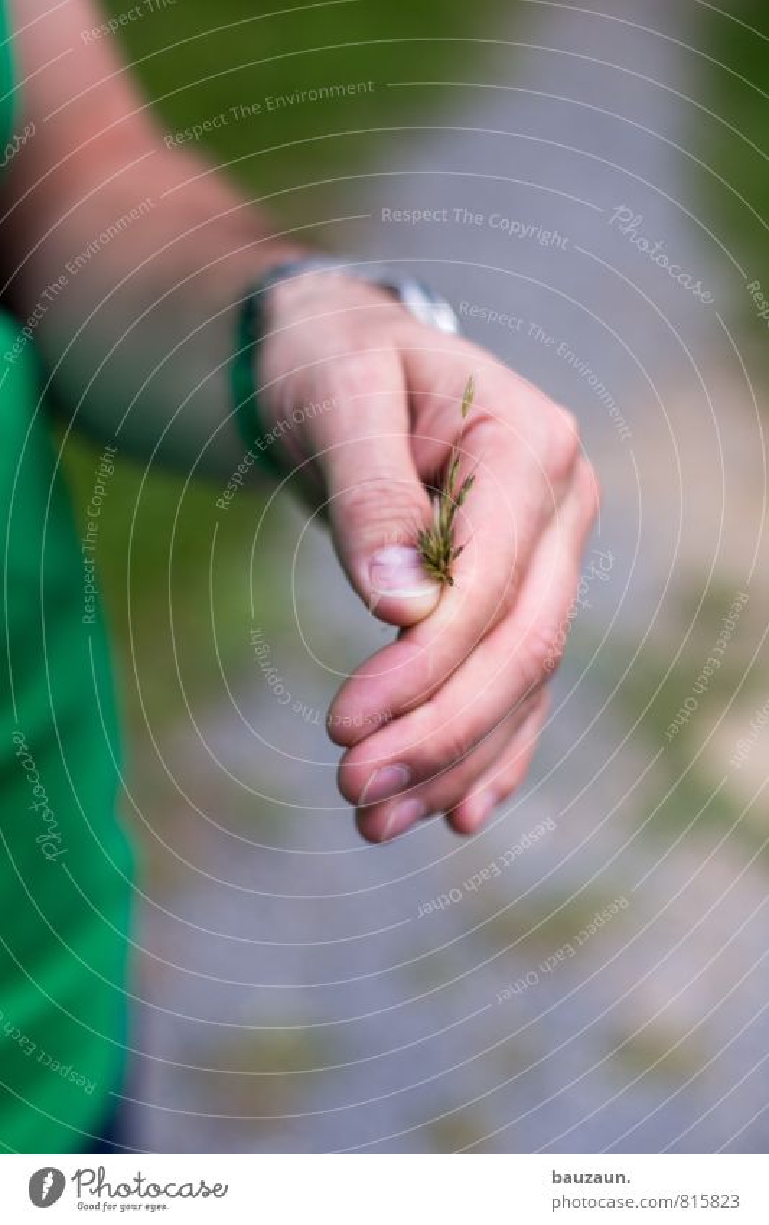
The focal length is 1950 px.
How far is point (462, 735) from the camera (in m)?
0.499
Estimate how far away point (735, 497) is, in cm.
61.1
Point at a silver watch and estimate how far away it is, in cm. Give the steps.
Position in the image: (375, 276)
Edges: (276, 264), (453, 309)
Apparent span = √((453 - 276)² + (309 - 264)²) = 183 px
True span ≈ 5.1 cm
Depth = focal length × true span / apparent span = 1950 × 5.1 / 183 = 54.3 cm
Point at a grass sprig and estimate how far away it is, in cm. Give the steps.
Position in the image: (447, 508)
Edges: (434, 579), (471, 375)
Apparent span = √((471 - 434)² + (579 - 375)²) = 207 px
True span ≈ 5.1 cm
Depth = focal length × true span / apparent span = 1950 × 5.1 / 207 = 48.0 cm
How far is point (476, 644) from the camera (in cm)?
49.3
